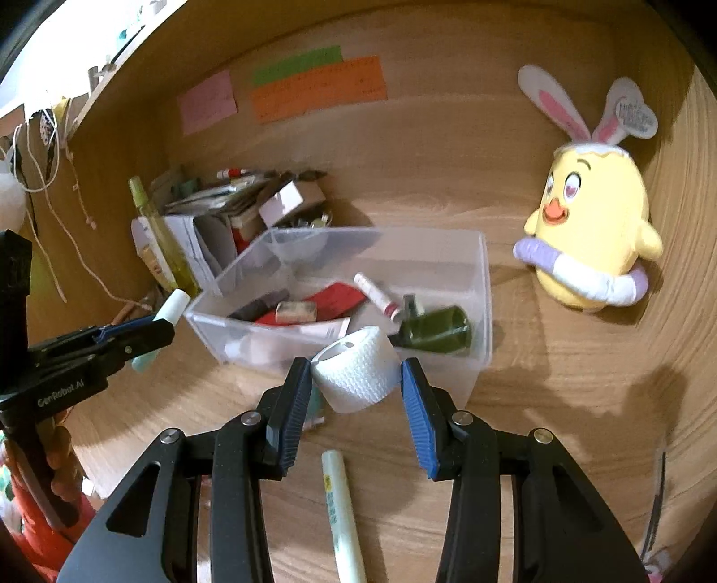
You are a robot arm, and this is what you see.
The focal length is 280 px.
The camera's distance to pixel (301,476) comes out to 17.5 cm.
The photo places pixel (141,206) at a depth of 29.8 cm.
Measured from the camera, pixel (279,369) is 24.0 cm away.
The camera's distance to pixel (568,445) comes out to 14.1 cm.
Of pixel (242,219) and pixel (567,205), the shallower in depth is pixel (567,205).
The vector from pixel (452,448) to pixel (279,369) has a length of 19.9 cm.
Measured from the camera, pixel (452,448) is 6.7 cm away.
